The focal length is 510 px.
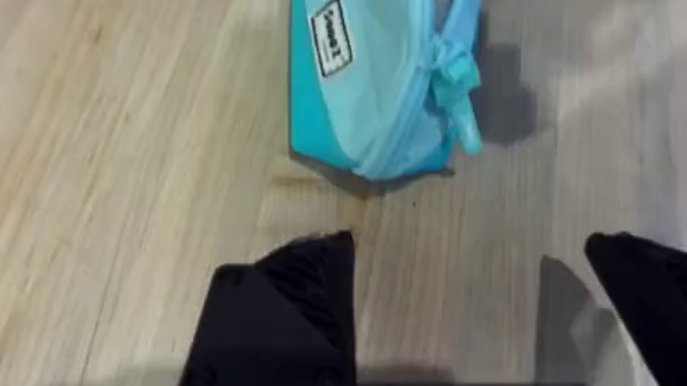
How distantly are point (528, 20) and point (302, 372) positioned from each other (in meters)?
0.251

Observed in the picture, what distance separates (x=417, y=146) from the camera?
20.4 centimetres

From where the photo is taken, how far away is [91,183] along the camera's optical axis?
0.741 feet

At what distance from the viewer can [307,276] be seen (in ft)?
0.537

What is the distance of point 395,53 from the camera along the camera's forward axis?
18.6 centimetres

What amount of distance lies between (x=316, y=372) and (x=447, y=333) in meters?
0.110

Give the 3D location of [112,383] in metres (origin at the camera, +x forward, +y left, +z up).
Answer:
(0.197, 0.089, -0.074)

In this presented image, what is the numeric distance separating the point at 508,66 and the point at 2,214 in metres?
0.254

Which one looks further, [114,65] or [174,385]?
[114,65]

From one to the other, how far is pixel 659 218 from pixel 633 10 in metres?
0.136

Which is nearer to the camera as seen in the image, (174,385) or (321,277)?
(321,277)

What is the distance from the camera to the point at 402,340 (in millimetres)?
215

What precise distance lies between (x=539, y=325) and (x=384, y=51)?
0.452 feet

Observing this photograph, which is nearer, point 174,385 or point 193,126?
point 174,385

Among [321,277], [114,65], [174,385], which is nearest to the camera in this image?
[321,277]

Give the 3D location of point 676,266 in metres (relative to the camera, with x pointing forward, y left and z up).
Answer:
(0.165, -0.110, -0.024)

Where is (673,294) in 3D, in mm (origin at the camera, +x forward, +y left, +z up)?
(158, -105, -32)

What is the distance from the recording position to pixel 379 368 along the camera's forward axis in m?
0.210

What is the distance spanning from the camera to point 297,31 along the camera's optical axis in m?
0.241

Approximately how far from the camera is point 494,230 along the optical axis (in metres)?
0.240

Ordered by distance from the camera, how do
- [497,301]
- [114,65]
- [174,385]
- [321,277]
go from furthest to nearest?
[114,65] → [497,301] → [174,385] → [321,277]

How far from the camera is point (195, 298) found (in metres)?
0.212
